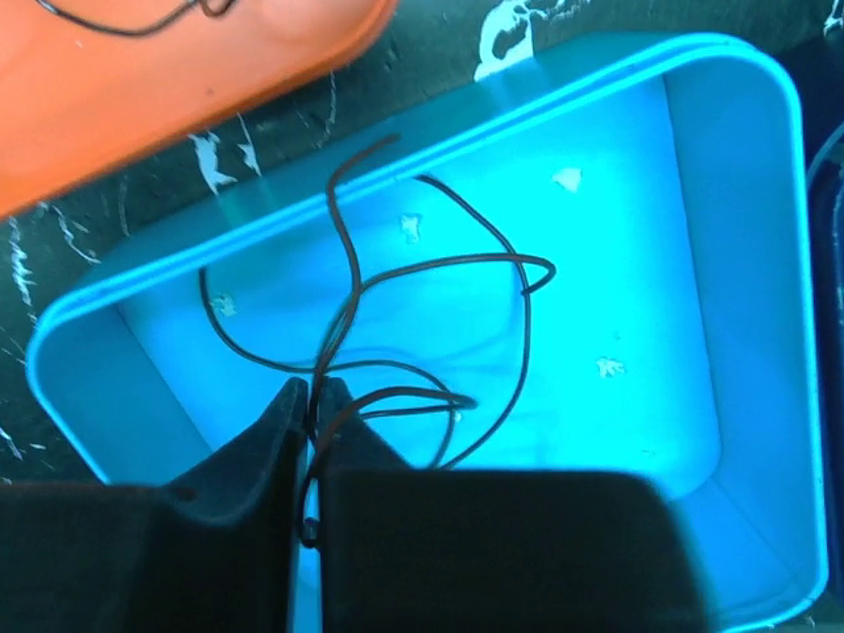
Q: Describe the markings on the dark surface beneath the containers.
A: The dark surface has irregular whitish scuffs and scratches.
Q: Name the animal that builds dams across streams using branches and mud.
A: Beavers build dams across streams using branches and mud.
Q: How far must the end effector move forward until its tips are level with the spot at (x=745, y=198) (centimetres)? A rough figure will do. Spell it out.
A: three centimetres
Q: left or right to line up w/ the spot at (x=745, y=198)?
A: right
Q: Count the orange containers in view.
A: There is one orange container, partly in view at the top left.
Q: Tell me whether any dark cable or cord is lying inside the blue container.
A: Yes, dark cord-like strands are lying inside the blue container.
